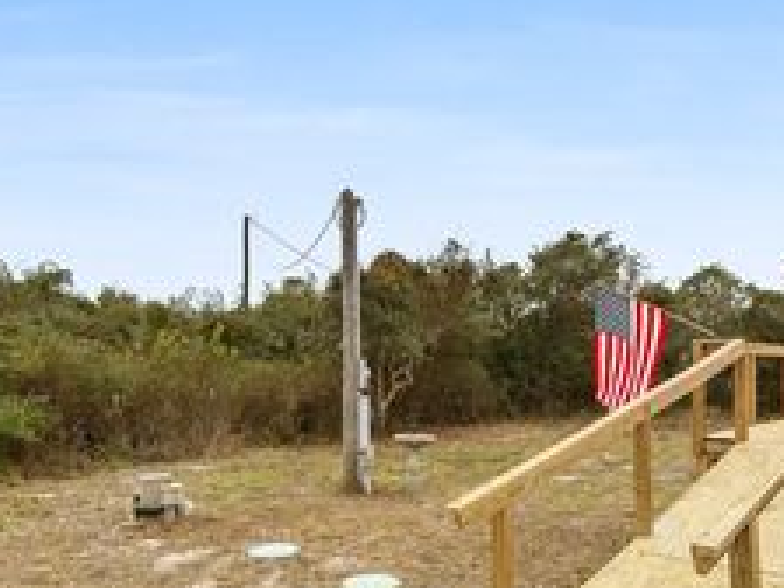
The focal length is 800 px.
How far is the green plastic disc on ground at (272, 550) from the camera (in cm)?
548.8
